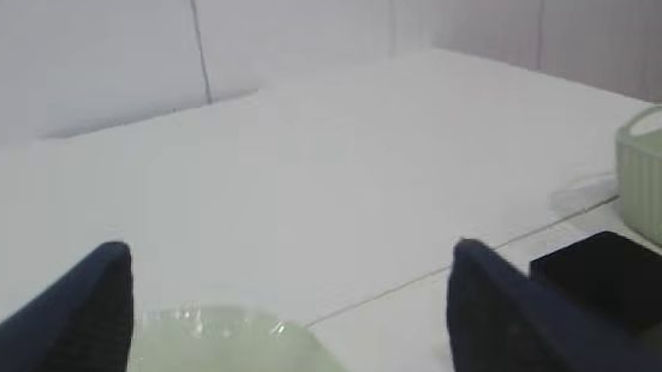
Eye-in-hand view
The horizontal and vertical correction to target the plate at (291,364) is 0.5 cm right and 22.5 cm down.
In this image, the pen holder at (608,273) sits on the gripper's right.
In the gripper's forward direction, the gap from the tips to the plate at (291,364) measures 22.0 cm.
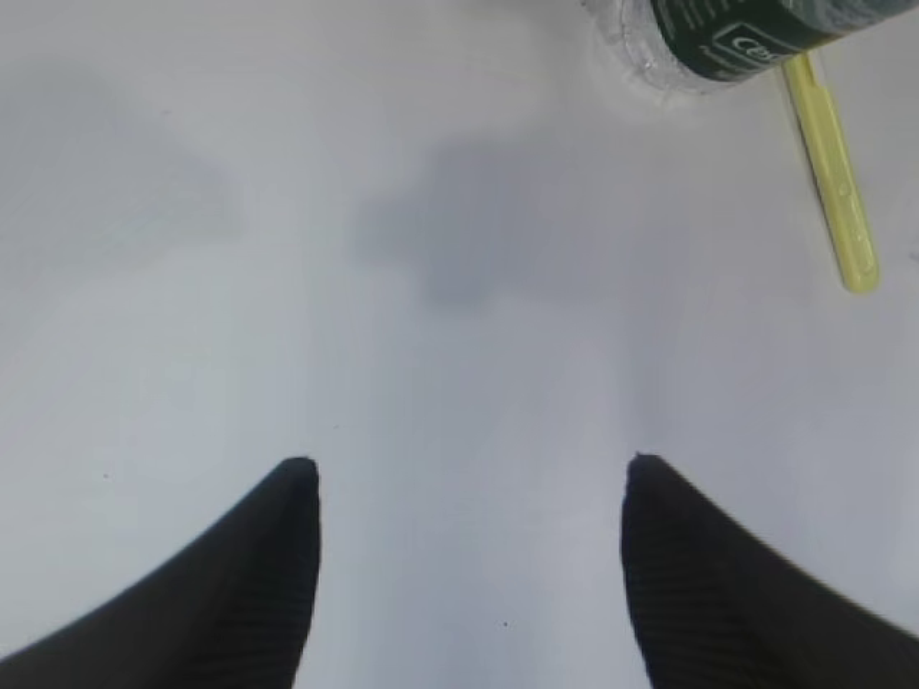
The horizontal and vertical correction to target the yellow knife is 14.8 cm right and 2.5 cm up.
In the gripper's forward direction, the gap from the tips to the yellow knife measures 19.2 cm.
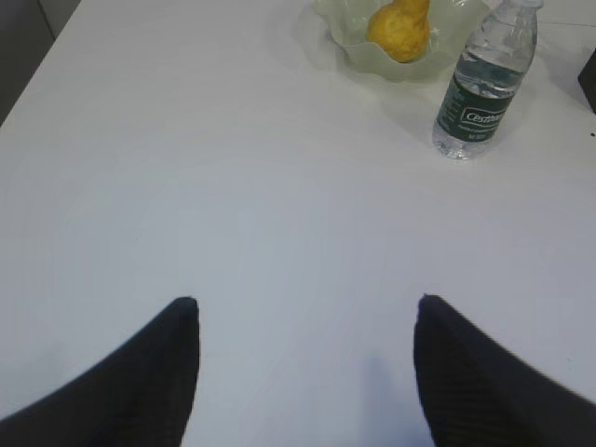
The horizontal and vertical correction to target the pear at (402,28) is 10.4 cm right and 7.5 cm up.
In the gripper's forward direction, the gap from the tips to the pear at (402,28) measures 41.4 cm.
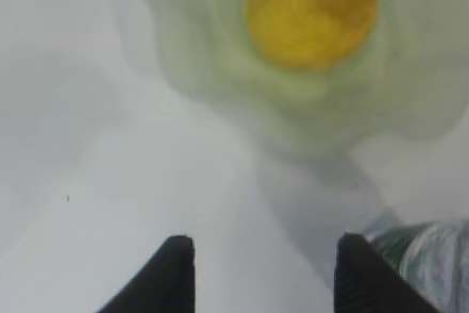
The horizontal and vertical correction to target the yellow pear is 2.7 cm right and 3.8 cm up.
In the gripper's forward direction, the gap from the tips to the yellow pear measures 17.5 cm.
